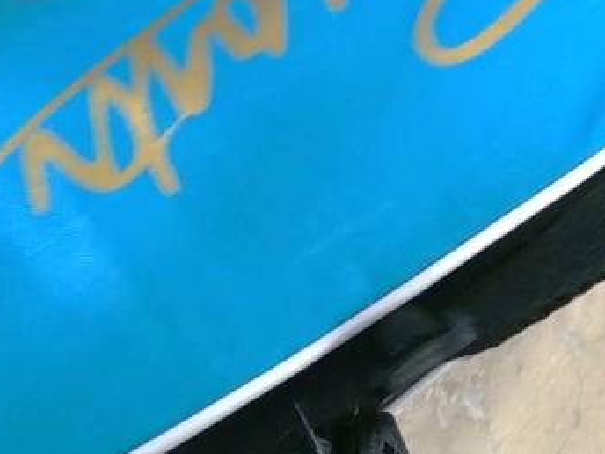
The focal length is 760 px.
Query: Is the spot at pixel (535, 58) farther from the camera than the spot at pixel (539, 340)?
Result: No
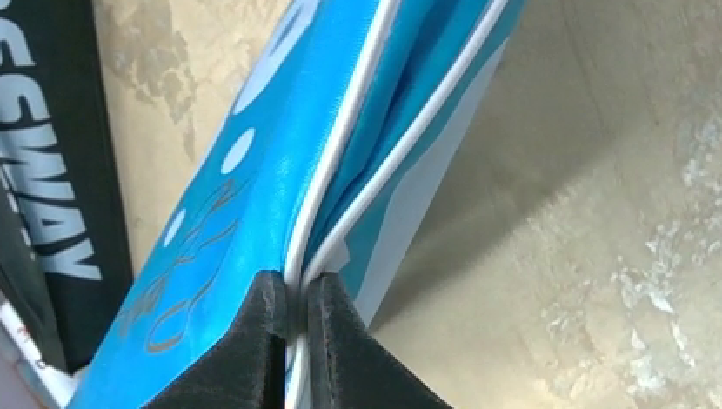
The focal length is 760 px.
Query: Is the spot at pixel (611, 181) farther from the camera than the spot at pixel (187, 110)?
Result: No
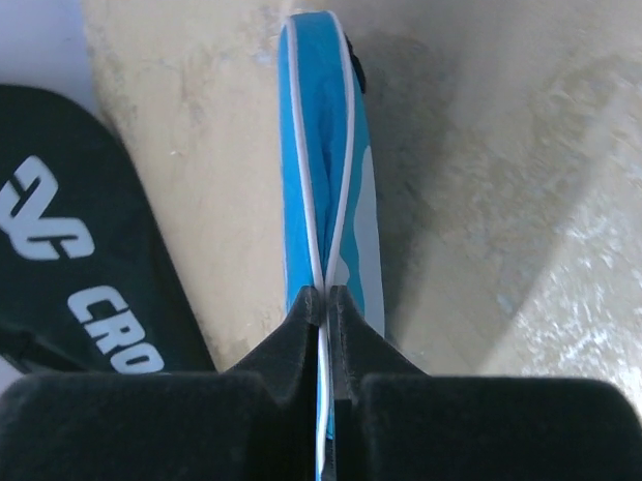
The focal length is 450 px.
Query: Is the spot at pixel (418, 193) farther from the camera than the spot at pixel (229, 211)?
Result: No
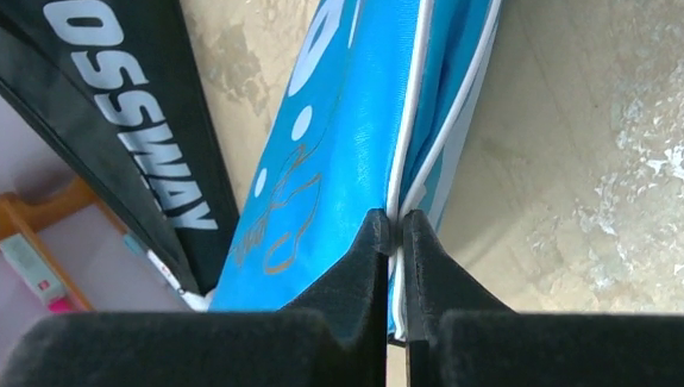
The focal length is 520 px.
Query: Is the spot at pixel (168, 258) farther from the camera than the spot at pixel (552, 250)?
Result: Yes
